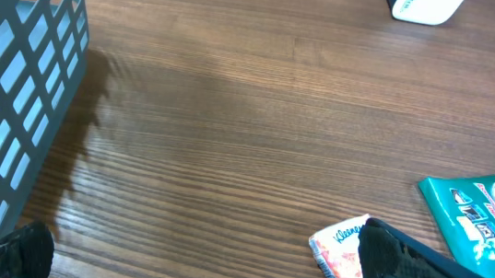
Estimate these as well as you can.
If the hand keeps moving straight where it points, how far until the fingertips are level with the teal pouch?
Approximately 15.2 cm
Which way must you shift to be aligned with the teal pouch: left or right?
Right
